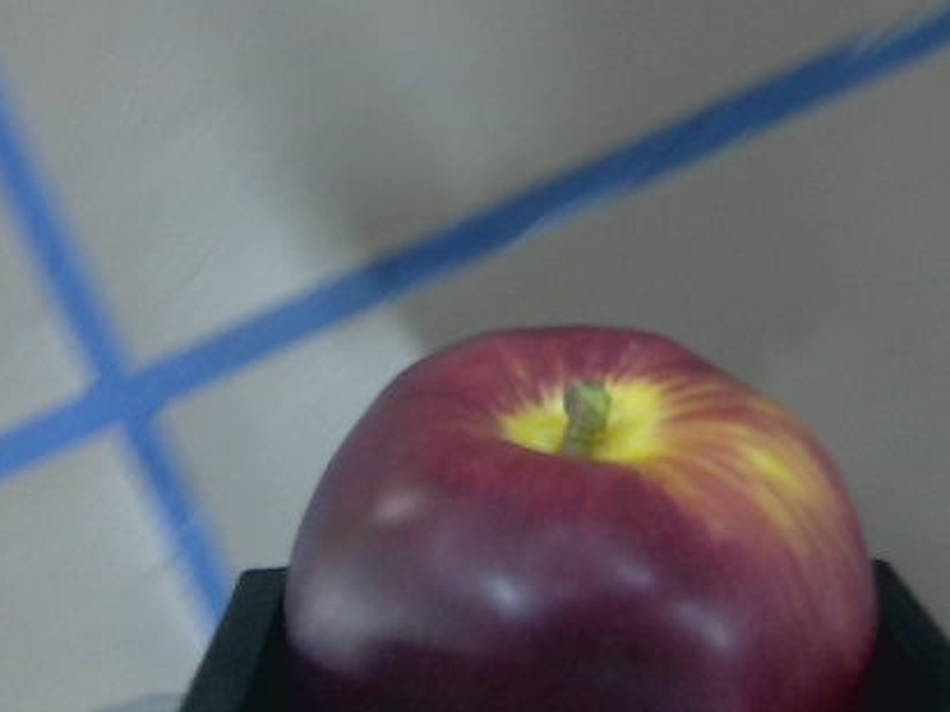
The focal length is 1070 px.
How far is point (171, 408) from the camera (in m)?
0.244
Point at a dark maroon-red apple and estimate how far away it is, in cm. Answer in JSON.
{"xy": [584, 565], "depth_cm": 14.3}
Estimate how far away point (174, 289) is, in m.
0.240
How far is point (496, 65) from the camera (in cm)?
23.0
